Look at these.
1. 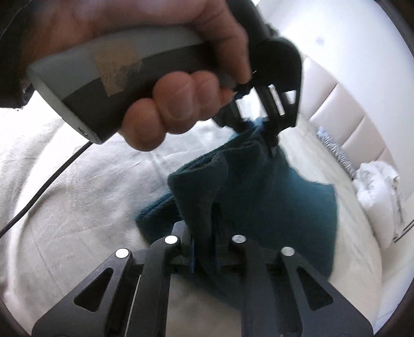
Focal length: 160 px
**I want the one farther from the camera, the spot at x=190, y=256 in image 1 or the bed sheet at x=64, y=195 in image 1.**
The bed sheet at x=64, y=195 in image 1

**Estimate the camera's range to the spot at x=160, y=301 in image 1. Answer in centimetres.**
About 4.1 cm

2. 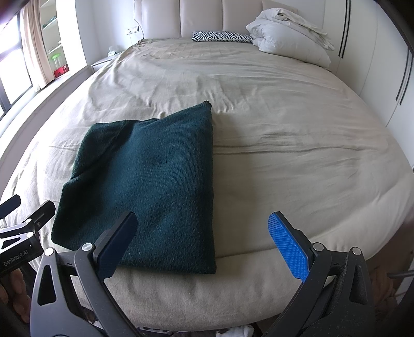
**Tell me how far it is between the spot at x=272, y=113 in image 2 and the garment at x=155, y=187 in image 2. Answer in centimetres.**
About 32.3 cm

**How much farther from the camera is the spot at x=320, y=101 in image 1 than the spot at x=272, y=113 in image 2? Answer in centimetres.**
89.2 cm

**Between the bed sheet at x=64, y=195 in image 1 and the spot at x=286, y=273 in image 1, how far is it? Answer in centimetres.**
About 15.5 cm

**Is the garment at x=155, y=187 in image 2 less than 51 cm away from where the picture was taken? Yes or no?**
Yes

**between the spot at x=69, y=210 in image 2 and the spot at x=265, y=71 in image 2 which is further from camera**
The spot at x=265, y=71 in image 2

